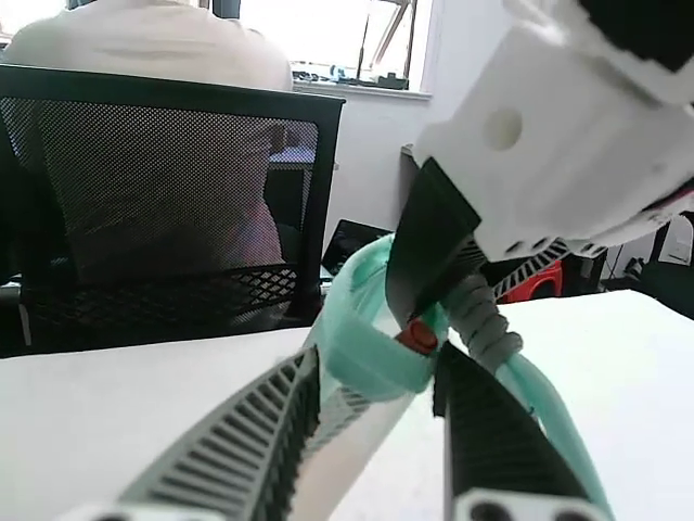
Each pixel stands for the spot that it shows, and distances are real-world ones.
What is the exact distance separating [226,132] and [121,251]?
0.739 feet

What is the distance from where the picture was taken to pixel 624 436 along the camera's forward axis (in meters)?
0.398

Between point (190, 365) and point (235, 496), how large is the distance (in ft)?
1.253

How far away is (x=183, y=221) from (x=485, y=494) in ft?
2.193

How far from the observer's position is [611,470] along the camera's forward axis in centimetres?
36.2

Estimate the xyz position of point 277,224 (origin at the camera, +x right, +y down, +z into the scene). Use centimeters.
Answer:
(-10.5, -5.5, 73.5)

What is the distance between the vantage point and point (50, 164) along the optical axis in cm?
60.0

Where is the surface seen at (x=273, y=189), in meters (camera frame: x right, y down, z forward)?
(-0.106, -0.104, 0.709)

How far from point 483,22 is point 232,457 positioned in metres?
2.569

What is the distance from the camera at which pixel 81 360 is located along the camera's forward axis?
0.441m

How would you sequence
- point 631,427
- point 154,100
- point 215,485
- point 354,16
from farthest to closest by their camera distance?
1. point 354,16
2. point 154,100
3. point 631,427
4. point 215,485

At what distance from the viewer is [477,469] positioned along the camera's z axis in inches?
3.56

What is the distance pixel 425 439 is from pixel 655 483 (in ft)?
0.538

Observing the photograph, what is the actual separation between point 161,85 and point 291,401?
1.849 ft

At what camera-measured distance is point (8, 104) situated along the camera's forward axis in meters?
0.555

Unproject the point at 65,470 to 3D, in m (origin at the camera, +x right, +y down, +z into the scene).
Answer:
(-0.183, 0.136, 0.319)

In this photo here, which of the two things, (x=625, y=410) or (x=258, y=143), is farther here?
(x=258, y=143)

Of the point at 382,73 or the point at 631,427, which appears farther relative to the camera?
the point at 382,73

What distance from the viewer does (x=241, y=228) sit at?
728 mm

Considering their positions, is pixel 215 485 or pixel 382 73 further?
pixel 382 73

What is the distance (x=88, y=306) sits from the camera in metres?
0.690

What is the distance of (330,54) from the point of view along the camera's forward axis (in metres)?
2.224

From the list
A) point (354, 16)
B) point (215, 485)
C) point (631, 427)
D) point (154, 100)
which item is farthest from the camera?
point (354, 16)
